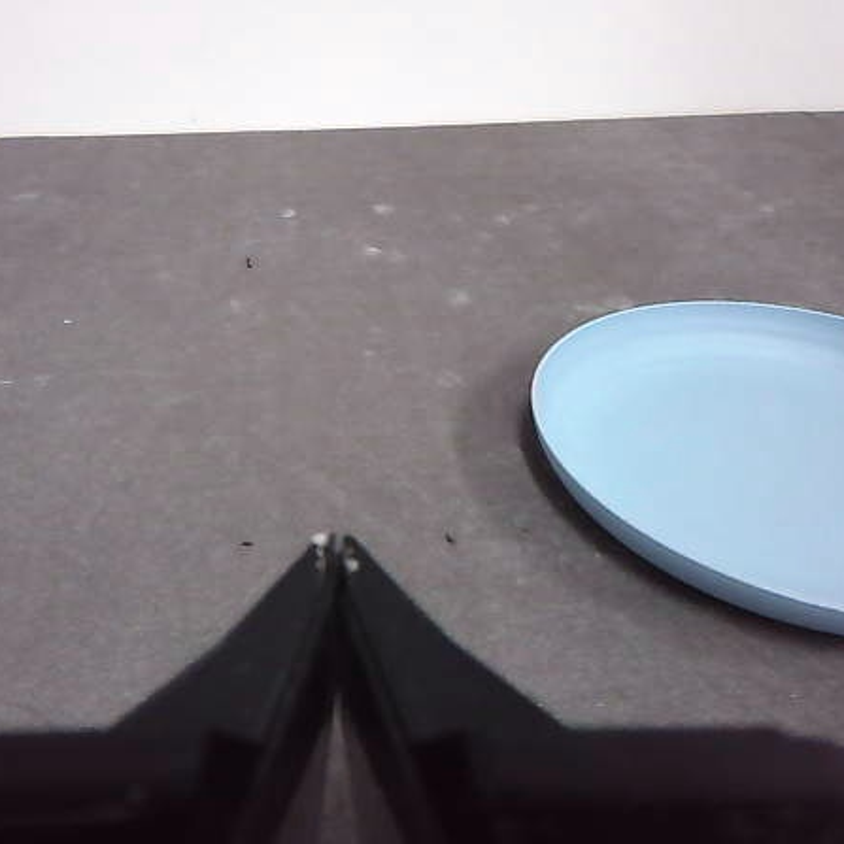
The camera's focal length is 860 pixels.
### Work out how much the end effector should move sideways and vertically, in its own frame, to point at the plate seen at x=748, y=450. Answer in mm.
167 millimetres right; 73 millimetres down

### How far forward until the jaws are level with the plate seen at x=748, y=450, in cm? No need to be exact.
20 centimetres

